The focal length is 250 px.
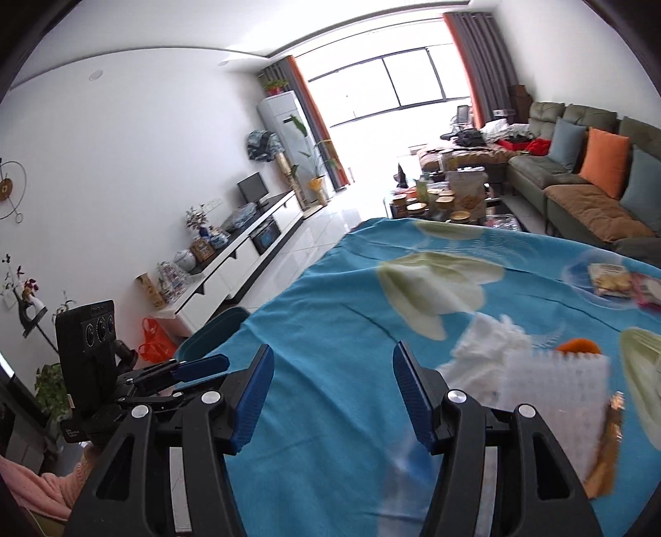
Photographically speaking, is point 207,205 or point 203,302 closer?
point 203,302

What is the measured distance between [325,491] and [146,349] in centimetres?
166.6

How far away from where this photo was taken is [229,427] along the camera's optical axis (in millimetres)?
65

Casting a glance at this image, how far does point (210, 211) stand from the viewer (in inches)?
85.79

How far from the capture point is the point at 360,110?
159.21 inches

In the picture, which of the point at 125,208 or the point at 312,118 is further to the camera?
the point at 312,118

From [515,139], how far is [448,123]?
8.069ft

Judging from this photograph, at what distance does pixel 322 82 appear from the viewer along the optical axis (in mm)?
3762

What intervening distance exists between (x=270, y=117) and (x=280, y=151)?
1.960 feet

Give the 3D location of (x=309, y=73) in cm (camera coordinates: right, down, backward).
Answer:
(-43.3, -390.1, -344.2)

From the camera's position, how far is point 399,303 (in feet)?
0.918

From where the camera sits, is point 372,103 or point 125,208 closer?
point 125,208

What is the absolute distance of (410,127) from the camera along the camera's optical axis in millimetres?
3957

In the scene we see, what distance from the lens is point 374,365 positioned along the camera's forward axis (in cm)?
22.6

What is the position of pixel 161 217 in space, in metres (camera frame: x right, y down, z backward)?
(-1.401, -0.565, -1.683)

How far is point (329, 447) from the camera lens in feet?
0.567

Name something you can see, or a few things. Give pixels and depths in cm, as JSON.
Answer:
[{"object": "TV cabinet", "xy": [248, 248], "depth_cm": 213.6}, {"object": "tissue", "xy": [492, 343], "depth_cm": 16.5}]

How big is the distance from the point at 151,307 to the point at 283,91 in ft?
10.471
